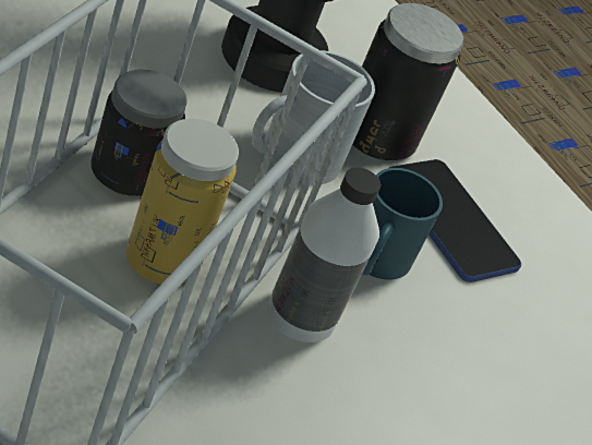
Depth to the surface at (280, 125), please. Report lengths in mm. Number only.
1153
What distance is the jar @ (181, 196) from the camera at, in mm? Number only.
1039
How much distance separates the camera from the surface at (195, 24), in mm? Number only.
1138
